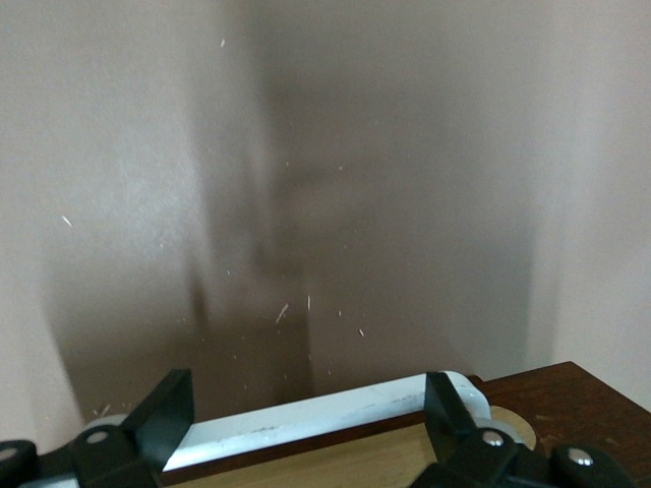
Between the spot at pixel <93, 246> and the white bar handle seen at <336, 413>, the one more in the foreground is the white bar handle seen at <336, 413>.
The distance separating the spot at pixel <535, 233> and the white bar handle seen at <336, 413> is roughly 0.243 metres.
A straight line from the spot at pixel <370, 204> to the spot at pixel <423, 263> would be 0.064 metres long.
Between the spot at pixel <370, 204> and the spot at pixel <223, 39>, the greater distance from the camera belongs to the spot at pixel <370, 204>.
